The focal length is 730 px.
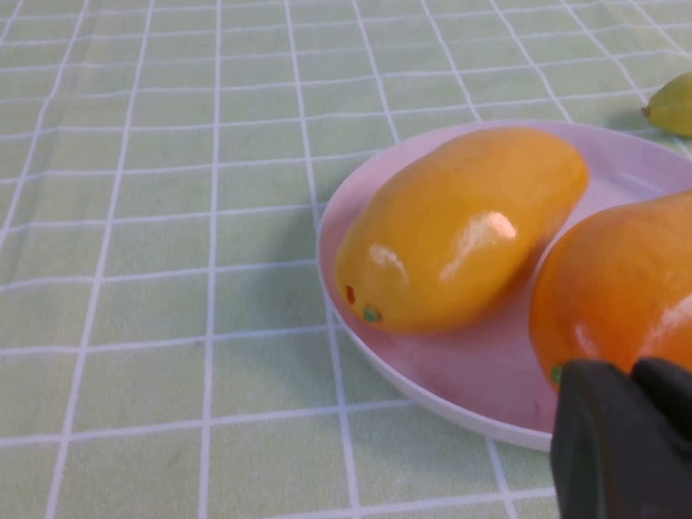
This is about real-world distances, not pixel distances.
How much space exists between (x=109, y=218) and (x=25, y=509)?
148 millimetres

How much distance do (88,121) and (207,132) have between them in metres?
0.068

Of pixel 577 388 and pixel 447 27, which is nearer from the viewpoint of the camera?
pixel 577 388

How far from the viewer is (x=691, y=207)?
9.48 inches

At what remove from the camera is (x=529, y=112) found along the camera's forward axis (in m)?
0.406

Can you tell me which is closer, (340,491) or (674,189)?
(340,491)

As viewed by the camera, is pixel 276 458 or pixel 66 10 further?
pixel 66 10

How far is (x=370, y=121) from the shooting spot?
402 millimetres

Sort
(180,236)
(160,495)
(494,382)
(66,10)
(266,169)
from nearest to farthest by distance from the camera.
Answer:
1. (160,495)
2. (494,382)
3. (180,236)
4. (266,169)
5. (66,10)

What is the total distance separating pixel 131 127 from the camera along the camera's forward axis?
400 mm

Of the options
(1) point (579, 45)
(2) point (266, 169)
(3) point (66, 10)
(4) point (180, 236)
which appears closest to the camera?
(4) point (180, 236)

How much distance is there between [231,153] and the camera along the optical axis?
0.381 m

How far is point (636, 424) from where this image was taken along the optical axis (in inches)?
3.48

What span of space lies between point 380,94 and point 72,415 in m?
0.253

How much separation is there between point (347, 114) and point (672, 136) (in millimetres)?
170

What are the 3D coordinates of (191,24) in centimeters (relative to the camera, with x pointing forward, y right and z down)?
(49.6, -10.4, -15.9)

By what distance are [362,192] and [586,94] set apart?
17.2cm

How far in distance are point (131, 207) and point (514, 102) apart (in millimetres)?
217

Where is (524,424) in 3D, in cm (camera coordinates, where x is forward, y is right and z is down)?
(25.0, 6.1, 5.7)

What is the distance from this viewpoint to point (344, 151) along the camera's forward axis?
1.248 feet

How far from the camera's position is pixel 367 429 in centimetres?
25.2

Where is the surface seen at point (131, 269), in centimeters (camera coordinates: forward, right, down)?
(31.4, -9.2, 0.4)

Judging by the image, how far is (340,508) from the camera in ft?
0.756
